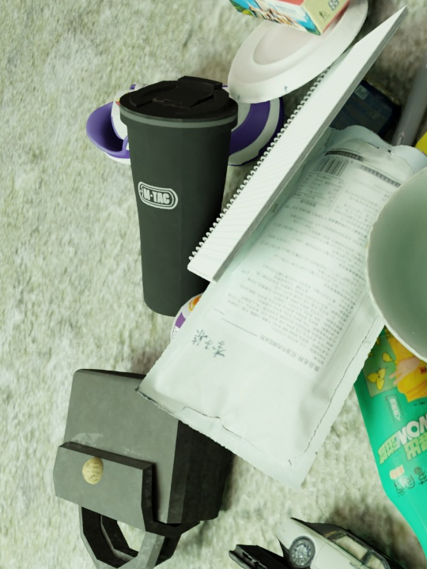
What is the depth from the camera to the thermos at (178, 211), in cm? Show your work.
Edges: (146, 85), (175, 313)
Actual span parallel to the image plane ≈ 22.2 cm
Span in pixels = √((175 - 146)² + (313 - 85)²) = 230 px
Focal length ≈ 730 px
Depth = focal length × actual span / span in pixels = 730 × 22.2 / 230 = 70.5 cm
